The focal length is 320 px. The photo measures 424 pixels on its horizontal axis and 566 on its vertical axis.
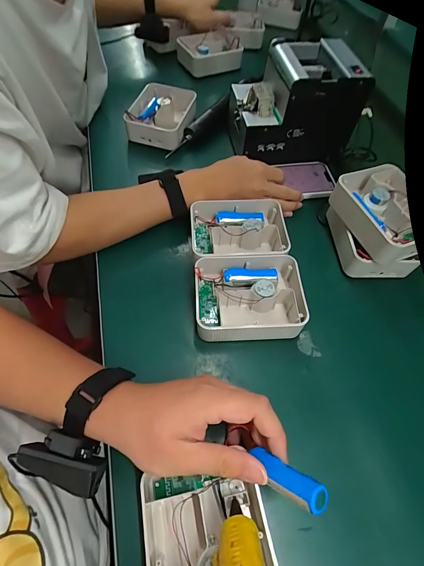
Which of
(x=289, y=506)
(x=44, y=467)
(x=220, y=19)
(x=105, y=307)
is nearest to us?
(x=44, y=467)

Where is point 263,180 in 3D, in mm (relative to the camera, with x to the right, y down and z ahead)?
(74, -144, 450)

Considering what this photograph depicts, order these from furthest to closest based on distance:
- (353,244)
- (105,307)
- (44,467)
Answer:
(105,307)
(353,244)
(44,467)

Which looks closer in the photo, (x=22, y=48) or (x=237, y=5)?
(x=22, y=48)

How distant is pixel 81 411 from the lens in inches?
10.84

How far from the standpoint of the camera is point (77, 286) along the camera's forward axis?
0.642m

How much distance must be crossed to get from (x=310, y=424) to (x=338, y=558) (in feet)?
0.368

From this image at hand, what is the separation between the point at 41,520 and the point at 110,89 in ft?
2.902

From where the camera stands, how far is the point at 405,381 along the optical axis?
14.75 inches

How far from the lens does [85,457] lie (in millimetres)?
267

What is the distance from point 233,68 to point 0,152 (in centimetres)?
60.3

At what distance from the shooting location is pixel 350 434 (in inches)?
13.72

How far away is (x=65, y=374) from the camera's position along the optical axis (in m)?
0.300

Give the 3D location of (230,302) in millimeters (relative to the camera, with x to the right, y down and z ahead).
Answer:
(23, 25, 401)

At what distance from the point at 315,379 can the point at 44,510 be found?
1.017 feet

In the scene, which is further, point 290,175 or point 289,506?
point 290,175

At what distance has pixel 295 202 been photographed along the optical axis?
0.488 metres

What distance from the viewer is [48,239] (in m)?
0.373

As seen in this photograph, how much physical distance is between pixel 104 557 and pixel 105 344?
0.262 metres

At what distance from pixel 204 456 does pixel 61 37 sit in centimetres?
46.6

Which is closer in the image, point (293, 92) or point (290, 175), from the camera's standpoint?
point (293, 92)

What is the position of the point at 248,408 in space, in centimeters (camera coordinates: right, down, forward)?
(2.8, 9.9, 25.0)

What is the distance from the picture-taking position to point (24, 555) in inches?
10.64
